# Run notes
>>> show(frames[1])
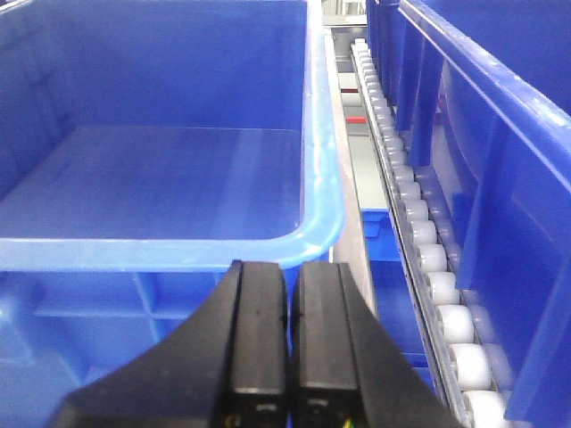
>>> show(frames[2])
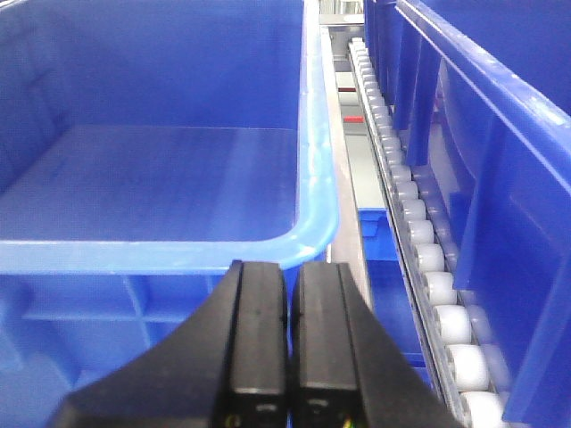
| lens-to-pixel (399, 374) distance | 2.9 inches |
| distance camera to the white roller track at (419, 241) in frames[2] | 16.0 inches |
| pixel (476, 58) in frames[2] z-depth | 11.0 inches |
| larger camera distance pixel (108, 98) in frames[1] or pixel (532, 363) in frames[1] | pixel (108, 98) in frames[1] |
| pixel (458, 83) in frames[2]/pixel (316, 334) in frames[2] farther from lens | pixel (458, 83) in frames[2] |
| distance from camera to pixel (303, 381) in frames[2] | 2.9 inches |
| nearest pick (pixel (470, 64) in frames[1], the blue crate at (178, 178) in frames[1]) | pixel (470, 64) in frames[1] |
